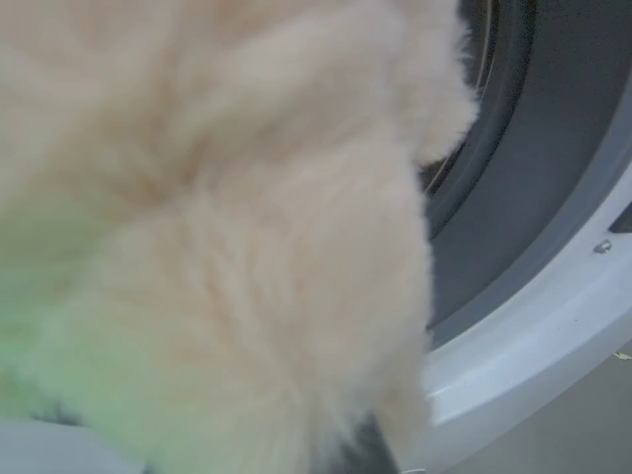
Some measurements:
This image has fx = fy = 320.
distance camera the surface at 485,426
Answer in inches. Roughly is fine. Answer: About 12 in
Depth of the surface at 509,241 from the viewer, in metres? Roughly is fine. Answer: About 0.18 m
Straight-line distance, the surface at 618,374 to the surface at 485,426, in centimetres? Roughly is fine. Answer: About 70 cm
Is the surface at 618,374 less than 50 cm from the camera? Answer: Nope
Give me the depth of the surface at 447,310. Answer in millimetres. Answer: About 206 mm
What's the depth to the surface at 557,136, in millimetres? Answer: About 159 mm
